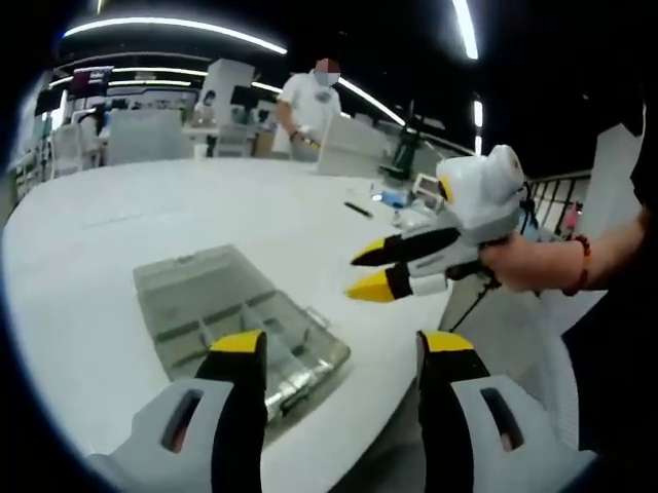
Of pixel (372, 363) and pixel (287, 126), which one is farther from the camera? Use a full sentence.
When pixel (287, 126) and pixel (372, 363) are compared by camera distance, the farther is pixel (287, 126).

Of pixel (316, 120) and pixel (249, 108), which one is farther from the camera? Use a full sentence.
When pixel (249, 108) and pixel (316, 120) are compared by camera distance, the farther is pixel (249, 108).

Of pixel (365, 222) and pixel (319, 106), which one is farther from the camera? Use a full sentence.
When pixel (319, 106) and pixel (365, 222) are compared by camera distance, the farther is pixel (319, 106).

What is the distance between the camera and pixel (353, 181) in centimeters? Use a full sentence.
The z-distance from the camera to pixel (353, 181) is 126 centimetres.

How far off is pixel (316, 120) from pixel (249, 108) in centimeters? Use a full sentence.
The straight-line distance between pixel (249, 108) and pixel (316, 120) is 274 centimetres.

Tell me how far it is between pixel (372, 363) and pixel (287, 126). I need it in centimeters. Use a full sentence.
The distance from pixel (372, 363) to pixel (287, 126) is 147 centimetres.

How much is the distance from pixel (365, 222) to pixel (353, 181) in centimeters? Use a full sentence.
Between pixel (365, 222) and pixel (353, 181), the distance is 65 centimetres.

